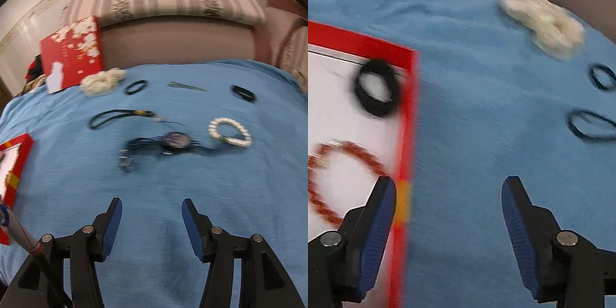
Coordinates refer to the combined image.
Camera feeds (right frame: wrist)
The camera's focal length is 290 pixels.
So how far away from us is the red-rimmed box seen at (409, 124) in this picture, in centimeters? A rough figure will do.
18
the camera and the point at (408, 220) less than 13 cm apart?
no
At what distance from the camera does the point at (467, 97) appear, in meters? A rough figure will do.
0.25
